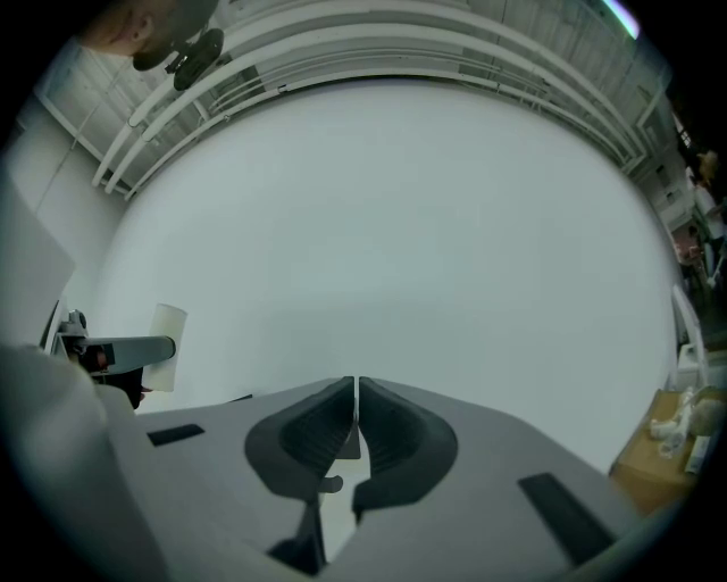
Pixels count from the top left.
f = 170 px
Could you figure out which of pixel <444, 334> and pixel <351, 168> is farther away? I think pixel <351, 168>.
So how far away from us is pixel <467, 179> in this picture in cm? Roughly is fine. I'd say 33 cm.
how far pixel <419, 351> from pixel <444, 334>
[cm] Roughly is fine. They're about 5 cm apart.
